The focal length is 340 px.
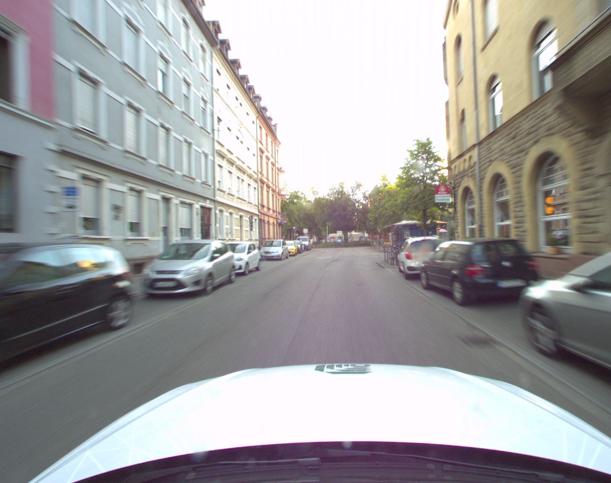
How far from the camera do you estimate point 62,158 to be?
11.5 m

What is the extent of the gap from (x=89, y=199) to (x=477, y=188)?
1553 centimetres

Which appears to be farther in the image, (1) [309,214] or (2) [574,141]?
(1) [309,214]

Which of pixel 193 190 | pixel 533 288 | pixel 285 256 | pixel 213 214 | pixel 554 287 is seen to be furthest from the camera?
pixel 285 256

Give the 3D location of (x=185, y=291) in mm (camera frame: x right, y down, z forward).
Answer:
(-3152, 1317, 9438)

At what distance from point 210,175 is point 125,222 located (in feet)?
33.6

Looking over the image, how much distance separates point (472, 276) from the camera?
665cm

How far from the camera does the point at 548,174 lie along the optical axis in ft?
32.2

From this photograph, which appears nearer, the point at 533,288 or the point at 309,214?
the point at 533,288

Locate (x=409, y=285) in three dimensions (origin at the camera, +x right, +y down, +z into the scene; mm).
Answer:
(3429, 1401, 10814)

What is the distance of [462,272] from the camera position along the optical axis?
6.93m

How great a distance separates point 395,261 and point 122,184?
12869 millimetres

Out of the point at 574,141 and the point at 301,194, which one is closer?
the point at 574,141

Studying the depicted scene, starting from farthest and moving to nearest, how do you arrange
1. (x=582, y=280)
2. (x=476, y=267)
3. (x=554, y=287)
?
(x=476, y=267) > (x=554, y=287) > (x=582, y=280)

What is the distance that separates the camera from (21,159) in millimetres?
10035

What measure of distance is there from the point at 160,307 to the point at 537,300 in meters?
7.89

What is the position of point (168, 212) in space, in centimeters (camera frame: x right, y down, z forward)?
(-697, -148, 1819)

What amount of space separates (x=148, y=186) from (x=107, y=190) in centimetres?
286

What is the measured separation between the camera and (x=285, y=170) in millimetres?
51911

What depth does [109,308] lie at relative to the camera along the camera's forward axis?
20.5 ft

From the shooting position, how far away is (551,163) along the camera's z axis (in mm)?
9826

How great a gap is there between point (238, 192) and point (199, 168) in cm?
905

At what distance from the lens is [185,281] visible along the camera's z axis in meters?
9.46
